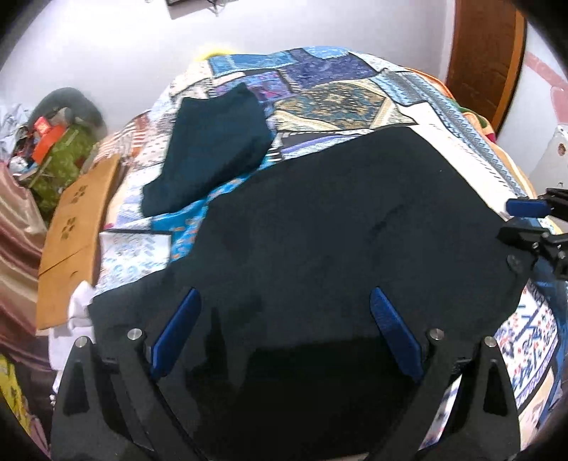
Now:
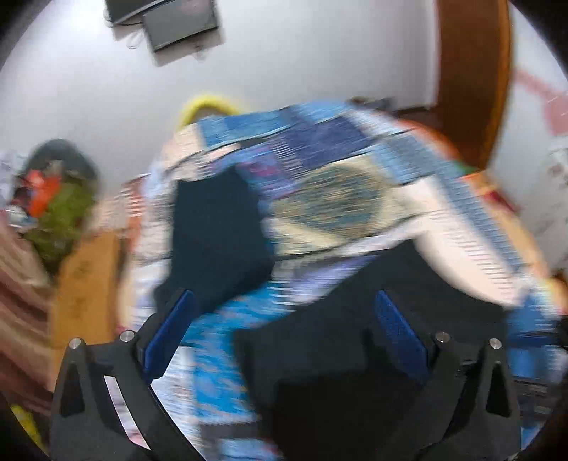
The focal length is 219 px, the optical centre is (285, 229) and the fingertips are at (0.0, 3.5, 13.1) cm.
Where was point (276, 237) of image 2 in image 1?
[274, 123]
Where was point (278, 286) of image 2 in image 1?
[273, 153]
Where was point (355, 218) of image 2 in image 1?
[354, 117]
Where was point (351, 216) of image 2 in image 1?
[350, 115]
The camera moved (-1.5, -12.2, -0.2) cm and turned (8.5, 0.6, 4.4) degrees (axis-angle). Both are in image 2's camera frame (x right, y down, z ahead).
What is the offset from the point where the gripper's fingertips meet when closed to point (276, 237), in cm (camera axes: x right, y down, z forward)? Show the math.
Same point in image 1: (274, 123)
Lens distortion: too large to triangulate
Depth ~ 32.0 cm
Right of the camera = (x - centre x) * depth / focal length = (276 - 285) * 32.0 / 219 = -1.3 cm
Down from the camera = (y - centre y) * depth / focal length = (237 - 229) * 32.0 / 219 = 1.2 cm
From the fingertips = (right, down, depth) - fingertips = (-1.3, 1.2, 32.0) - (0.0, 3.5, 13.1) = (-1.3, -2.3, 18.9) cm
Is that point where the fingertips would close? no
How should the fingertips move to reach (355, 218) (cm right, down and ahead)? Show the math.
Same point in image 1: (354, 117)
Lens distortion: too large to triangulate
Depth ~ 32.8 cm
Right of the camera ~ 11.0 cm
Down from the camera ~ -1.6 cm
From the fingertips = (right, down, depth) - fingertips = (11.0, -1.6, 32.8) - (0.0, 3.5, 13.1) = (11.0, -5.1, 19.7) cm
Is that point where the fingertips would close? no
